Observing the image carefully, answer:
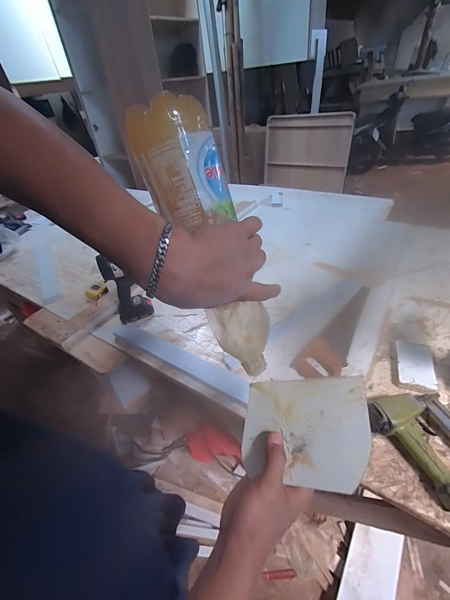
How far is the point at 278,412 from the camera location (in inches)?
14.10

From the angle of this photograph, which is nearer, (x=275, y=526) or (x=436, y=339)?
(x=275, y=526)

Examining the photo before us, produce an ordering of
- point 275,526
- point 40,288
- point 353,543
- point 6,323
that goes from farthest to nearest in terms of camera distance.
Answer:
point 6,323
point 40,288
point 353,543
point 275,526

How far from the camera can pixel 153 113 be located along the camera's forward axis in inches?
10.47

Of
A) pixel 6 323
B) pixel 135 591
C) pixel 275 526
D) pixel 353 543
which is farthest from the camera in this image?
pixel 6 323

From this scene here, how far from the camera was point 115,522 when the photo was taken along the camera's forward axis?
0.346m

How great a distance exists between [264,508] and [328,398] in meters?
0.134

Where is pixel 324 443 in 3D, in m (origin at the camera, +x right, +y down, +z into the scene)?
(0.109, 0.158, 0.305)

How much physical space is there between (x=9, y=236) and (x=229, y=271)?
5.693 feet

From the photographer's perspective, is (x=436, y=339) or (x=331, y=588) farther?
(x=331, y=588)

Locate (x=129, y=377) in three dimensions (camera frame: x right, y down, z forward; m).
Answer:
(-0.501, 0.405, 1.454)

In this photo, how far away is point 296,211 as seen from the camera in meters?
1.571

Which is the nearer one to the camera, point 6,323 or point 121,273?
point 121,273

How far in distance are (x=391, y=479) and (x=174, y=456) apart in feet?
3.467

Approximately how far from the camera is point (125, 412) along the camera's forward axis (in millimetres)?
1424

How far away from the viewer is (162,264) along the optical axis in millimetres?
211

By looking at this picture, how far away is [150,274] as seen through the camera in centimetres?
21.5

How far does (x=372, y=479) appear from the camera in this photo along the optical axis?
20.73 inches

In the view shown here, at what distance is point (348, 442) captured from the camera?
292 millimetres

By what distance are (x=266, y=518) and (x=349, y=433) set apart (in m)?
0.119

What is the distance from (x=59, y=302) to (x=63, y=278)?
0.171m

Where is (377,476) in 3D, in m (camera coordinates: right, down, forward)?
(0.293, 0.338, 0.530)

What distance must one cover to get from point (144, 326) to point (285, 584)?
102.3 centimetres
